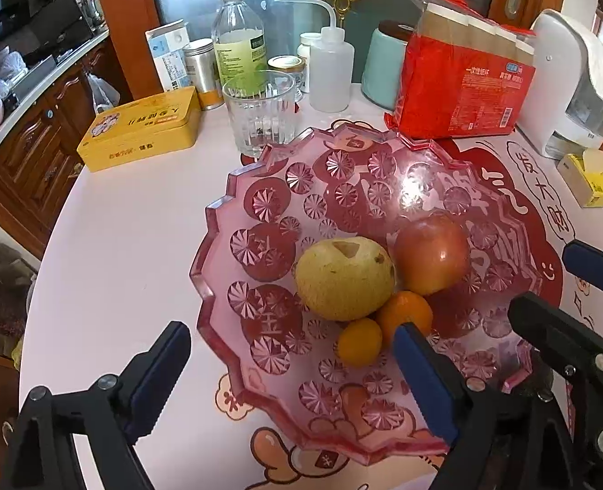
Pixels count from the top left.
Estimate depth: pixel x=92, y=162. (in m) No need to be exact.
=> 0.31 m
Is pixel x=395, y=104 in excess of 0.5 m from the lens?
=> no
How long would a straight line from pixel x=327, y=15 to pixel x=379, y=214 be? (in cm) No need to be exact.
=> 38 cm
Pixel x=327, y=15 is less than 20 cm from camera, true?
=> no
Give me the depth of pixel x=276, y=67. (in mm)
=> 343 mm
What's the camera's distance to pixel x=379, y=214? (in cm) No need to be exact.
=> 27 cm
